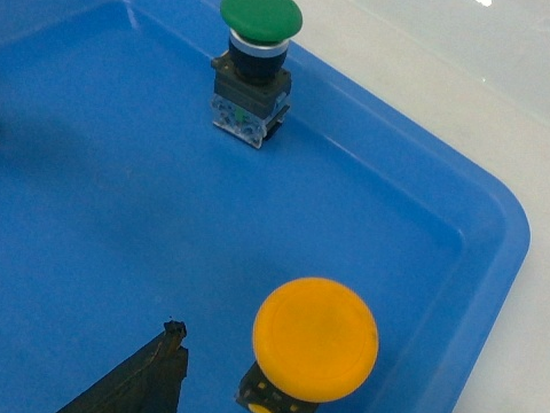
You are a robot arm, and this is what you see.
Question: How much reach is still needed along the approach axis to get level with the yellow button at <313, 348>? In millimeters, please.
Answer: 25 millimeters

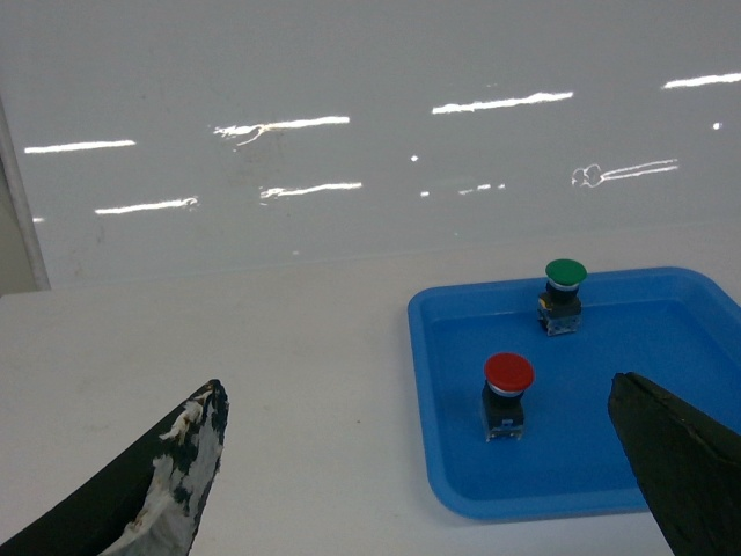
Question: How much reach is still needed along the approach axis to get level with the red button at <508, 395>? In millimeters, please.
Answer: 190 millimeters

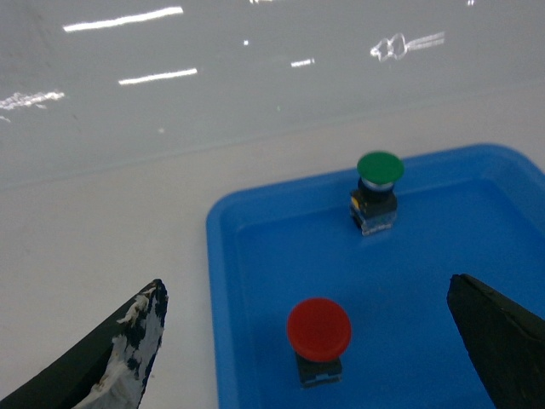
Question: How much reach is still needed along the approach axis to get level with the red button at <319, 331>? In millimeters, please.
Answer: 61 millimeters

